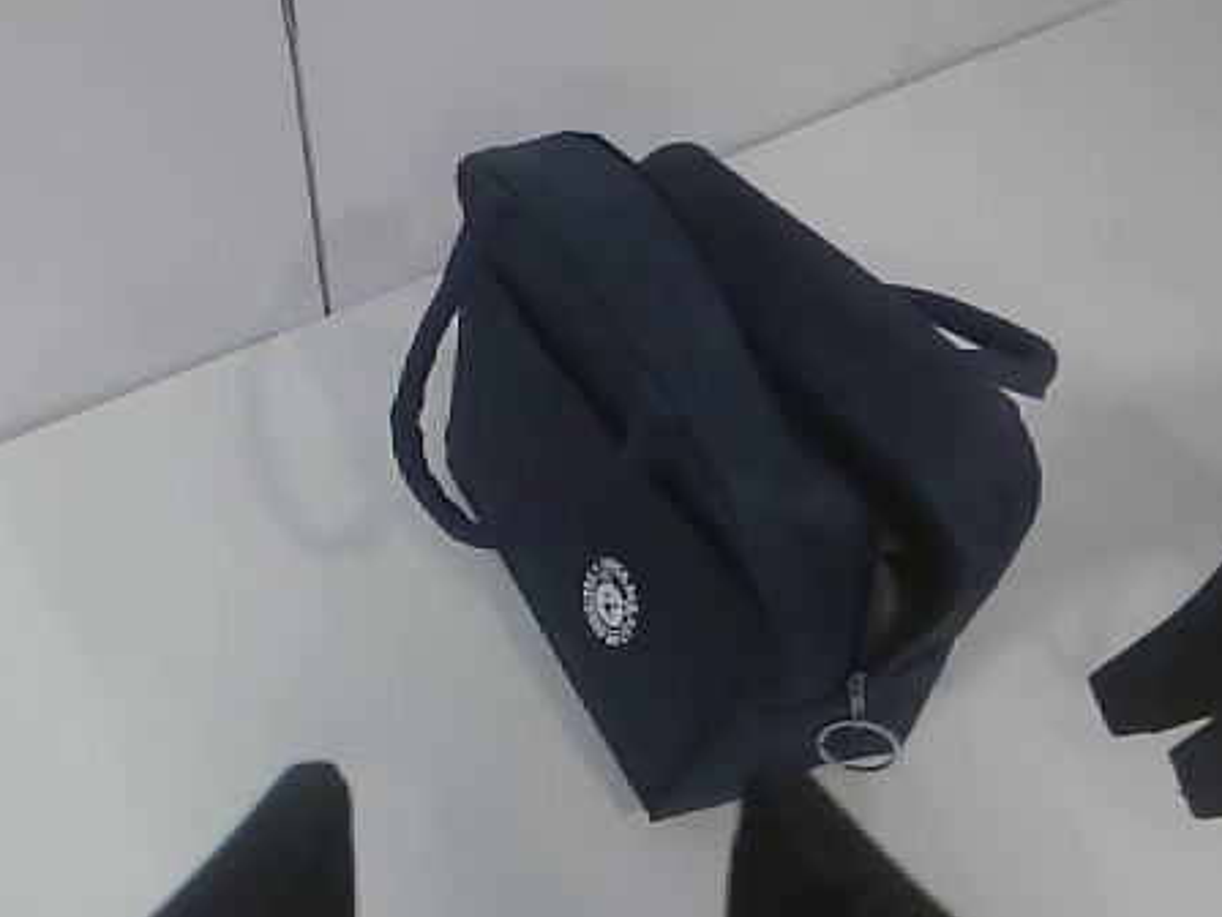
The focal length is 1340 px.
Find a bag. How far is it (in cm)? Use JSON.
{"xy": [737, 519], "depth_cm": 41.0}
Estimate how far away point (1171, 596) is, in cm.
59.5
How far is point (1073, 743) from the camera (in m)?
0.55
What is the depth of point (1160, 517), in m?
0.62
